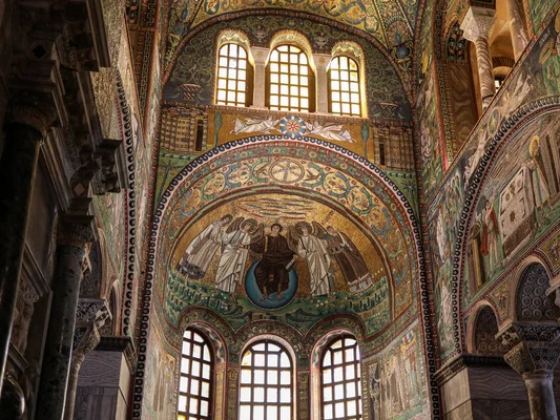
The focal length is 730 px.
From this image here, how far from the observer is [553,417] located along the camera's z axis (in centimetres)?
1053

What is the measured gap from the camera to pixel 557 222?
9539 millimetres

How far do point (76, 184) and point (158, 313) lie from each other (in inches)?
324

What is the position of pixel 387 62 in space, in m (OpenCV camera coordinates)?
(2.45, -3.37, 16.59)

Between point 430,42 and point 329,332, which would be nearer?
point 430,42

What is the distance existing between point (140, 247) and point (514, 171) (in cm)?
647

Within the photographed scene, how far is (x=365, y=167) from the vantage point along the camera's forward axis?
1508cm

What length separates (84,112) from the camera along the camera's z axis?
5939 millimetres

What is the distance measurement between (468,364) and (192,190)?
6.46 m

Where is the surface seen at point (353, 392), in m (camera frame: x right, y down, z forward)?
(1.76, 4.36, 17.41)

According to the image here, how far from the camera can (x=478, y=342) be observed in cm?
1228

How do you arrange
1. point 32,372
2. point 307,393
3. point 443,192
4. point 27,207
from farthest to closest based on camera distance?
point 307,393 > point 443,192 > point 32,372 > point 27,207

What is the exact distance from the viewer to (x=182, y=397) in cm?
1690

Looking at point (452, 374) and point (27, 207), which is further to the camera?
point (452, 374)

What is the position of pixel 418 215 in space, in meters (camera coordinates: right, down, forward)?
(2.82, 0.12, 14.75)

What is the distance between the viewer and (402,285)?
1509 centimetres

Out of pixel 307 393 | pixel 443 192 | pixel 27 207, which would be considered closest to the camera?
pixel 27 207

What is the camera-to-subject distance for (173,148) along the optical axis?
1463 centimetres

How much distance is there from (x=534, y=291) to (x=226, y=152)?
6768mm

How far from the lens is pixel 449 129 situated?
1397cm

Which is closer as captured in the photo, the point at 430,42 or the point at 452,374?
the point at 452,374

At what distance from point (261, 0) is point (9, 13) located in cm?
1228

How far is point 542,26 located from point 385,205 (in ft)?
19.1
